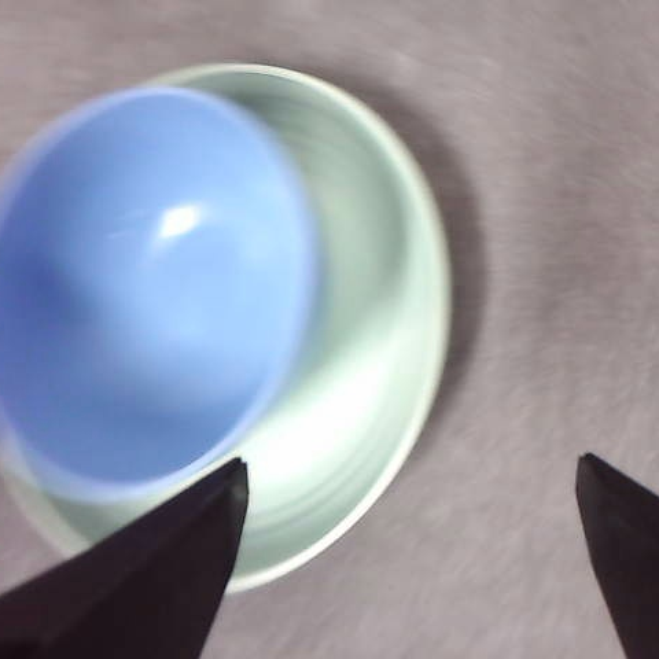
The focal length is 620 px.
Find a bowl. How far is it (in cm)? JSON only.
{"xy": [147, 278], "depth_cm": 26.6}
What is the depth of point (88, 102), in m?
0.30
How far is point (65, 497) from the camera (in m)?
0.26
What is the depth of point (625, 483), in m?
0.11
